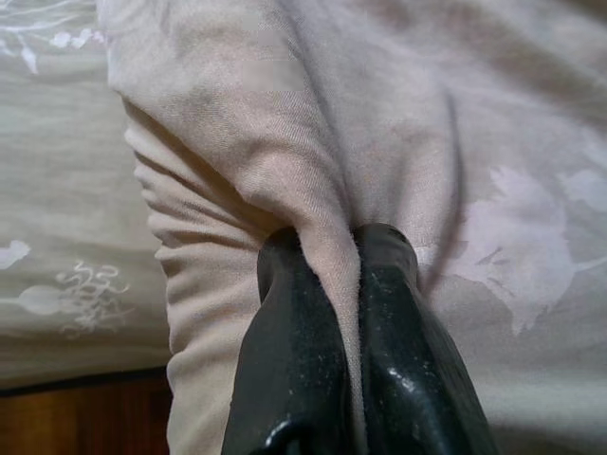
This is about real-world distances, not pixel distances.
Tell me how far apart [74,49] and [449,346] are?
357 millimetres

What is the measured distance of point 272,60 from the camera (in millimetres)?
91

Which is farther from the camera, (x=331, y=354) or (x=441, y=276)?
(x=441, y=276)

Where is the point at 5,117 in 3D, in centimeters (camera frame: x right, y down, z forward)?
(-22.7, -8.5, 28.6)

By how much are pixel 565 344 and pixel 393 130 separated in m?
0.076

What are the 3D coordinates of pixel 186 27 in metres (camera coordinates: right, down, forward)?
(-0.034, -0.057, 0.106)

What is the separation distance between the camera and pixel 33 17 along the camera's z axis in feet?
0.989

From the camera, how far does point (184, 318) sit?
120 millimetres

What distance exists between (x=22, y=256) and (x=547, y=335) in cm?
31.5

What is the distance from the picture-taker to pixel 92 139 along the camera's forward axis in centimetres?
29.0

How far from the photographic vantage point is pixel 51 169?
0.283 meters

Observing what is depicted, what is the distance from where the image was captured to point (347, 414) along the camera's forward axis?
55 mm

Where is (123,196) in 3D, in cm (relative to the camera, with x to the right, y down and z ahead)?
(-13.5, -2.4, 28.2)

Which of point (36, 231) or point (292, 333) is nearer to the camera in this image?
point (292, 333)

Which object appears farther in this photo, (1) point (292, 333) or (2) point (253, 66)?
(2) point (253, 66)

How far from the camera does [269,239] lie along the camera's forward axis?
0.081 meters

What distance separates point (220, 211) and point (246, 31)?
0.049 meters

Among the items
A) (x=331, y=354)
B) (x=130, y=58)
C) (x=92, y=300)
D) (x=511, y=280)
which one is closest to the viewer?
(x=331, y=354)

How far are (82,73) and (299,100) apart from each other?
293 mm

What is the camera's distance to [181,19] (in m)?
0.108

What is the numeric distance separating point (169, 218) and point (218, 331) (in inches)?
1.70

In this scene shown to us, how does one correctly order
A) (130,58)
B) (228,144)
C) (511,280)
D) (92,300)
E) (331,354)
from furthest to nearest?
1. (92,300)
2. (130,58)
3. (511,280)
4. (228,144)
5. (331,354)

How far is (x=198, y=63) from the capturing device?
0.099 m
